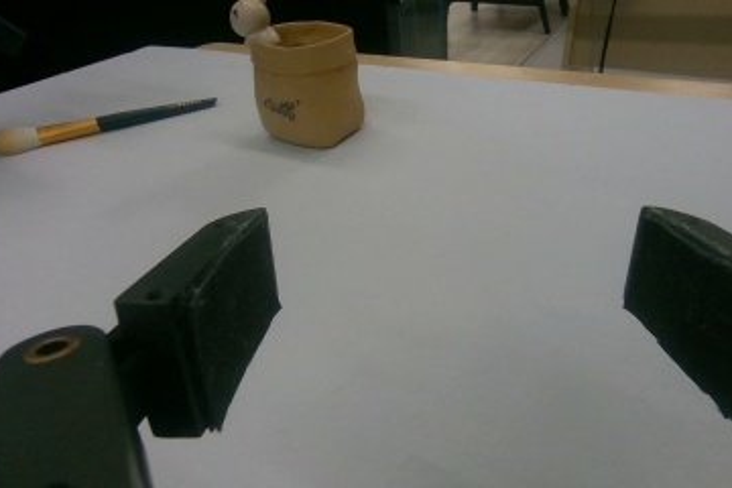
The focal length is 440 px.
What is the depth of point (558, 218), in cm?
25.5
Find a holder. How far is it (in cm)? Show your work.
Pixel: (303, 84)
Edges: (253, 78), (356, 64)
Apparent span = √((356 − 253)² + (78 − 64)²) = 104 px
Physical span ≈ 7.8 cm
Distance from the camera = focal length × physical span / apparent span = 440 × 7.8 / 104 = 33.0 cm
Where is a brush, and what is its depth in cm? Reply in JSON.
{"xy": [102, 123], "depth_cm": 39.5}
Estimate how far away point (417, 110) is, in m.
0.393
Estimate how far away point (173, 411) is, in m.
0.071
